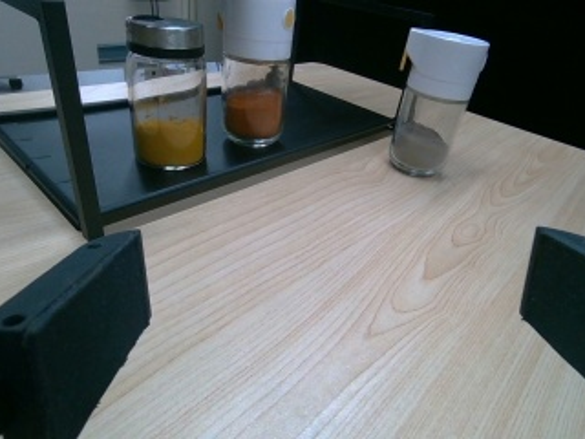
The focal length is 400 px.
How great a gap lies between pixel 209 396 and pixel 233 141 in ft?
1.010

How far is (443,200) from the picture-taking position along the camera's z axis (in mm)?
422

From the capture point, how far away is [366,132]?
0.536 meters

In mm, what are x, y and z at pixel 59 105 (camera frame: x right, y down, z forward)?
(-140, -69, 237)

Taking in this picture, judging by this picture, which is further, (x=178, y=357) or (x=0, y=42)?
(x=0, y=42)

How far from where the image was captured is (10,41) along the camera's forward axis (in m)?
1.273

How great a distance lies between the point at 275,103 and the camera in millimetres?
427

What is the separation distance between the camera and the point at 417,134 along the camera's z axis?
0.440 metres

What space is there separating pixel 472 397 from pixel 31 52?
1623mm

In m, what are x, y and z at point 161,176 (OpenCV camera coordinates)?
(-0.121, -0.040, 0.368)

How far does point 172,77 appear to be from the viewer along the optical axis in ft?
1.095

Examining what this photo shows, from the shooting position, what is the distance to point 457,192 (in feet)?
1.447

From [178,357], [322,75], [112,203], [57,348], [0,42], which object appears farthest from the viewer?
[0,42]

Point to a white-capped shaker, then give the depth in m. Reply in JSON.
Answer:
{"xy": [437, 101], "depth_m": 0.419}

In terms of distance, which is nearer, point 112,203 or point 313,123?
point 112,203

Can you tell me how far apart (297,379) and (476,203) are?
0.988ft

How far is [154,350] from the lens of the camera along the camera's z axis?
0.733 ft

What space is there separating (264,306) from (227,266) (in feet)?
0.154
